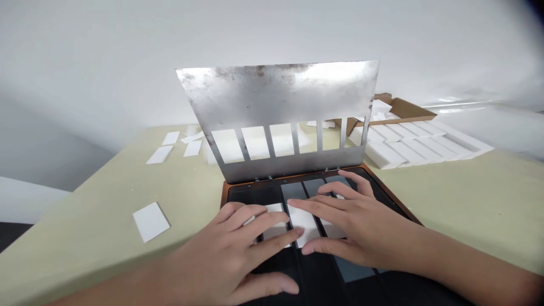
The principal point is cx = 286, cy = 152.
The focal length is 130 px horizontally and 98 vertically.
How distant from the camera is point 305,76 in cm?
19.4

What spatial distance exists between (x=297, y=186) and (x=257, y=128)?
0.531 feet

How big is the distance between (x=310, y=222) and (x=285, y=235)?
0.05 metres

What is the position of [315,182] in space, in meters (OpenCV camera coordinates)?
(0.057, 0.080, 0.269)

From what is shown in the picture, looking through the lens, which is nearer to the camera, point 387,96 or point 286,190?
point 286,190

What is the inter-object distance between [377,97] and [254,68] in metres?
0.47

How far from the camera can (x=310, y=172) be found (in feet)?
0.94

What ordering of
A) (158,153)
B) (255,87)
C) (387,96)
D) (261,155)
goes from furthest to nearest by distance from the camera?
(387,96)
(158,153)
(261,155)
(255,87)

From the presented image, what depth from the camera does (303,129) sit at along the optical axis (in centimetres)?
23.4

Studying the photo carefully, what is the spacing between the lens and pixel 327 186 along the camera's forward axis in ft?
0.67

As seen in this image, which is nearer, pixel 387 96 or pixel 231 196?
pixel 231 196

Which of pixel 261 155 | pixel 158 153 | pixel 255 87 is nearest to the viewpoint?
pixel 255 87

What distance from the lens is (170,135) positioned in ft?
1.37

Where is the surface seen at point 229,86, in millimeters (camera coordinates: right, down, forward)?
(-78, -119, 183)

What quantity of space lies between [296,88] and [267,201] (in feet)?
0.82

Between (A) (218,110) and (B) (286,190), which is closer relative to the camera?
(A) (218,110)

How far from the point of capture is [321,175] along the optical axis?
0.28 metres

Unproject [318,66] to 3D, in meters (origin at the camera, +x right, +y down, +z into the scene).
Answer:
(0.046, -0.162, 0.191)

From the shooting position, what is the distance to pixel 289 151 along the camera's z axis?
0.25 meters

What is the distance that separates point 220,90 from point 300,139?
0.15 meters

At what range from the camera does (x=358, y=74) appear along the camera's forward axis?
20.6 cm

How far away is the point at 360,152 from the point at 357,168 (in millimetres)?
51

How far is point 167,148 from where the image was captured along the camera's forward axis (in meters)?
0.38
